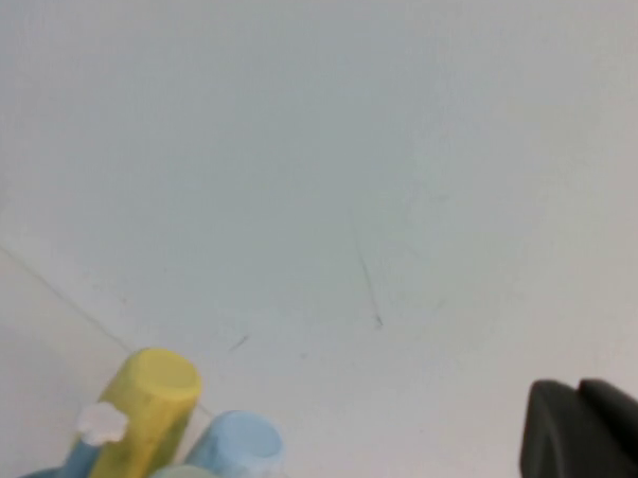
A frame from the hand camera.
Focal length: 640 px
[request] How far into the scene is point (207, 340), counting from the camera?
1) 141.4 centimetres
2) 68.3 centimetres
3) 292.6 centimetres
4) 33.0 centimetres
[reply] 2)
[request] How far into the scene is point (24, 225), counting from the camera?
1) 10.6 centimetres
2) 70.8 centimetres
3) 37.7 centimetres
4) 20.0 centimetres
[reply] 2)
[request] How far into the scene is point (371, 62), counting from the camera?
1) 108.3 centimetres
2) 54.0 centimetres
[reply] 2)
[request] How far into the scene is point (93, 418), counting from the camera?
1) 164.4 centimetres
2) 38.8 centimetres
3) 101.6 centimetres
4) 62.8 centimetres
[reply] 2)
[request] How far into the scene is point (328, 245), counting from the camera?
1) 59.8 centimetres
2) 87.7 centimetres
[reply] 1)
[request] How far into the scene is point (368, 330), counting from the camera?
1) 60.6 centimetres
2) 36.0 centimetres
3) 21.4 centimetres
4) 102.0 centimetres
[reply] 1)
